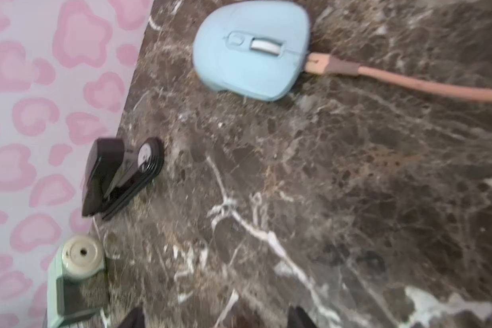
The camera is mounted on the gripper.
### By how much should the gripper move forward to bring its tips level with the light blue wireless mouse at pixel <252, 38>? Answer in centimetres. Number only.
11.5

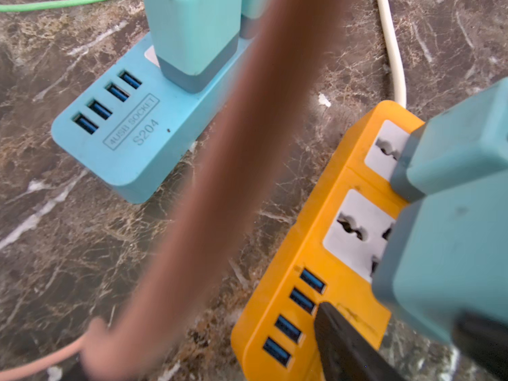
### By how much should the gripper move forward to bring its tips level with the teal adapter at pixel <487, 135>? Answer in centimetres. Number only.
1.7

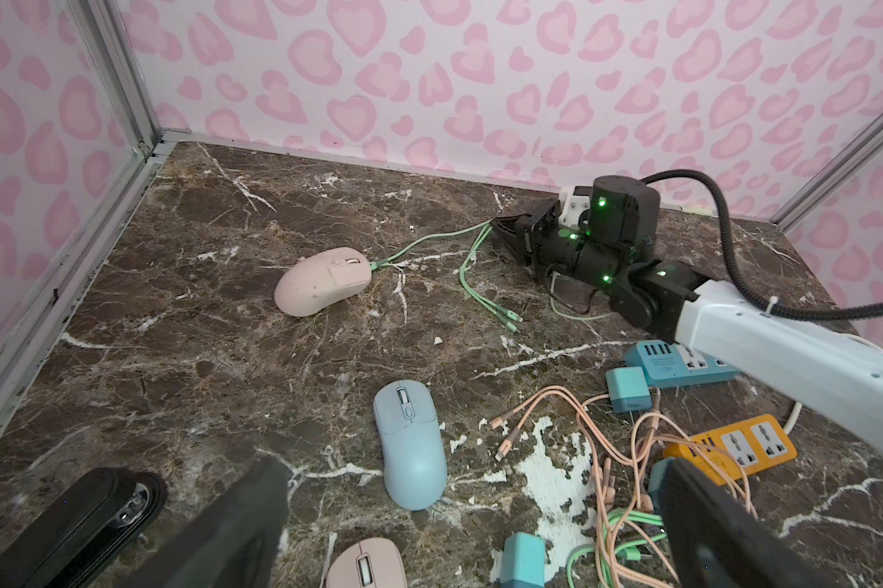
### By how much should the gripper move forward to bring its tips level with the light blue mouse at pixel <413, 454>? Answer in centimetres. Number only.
17.9

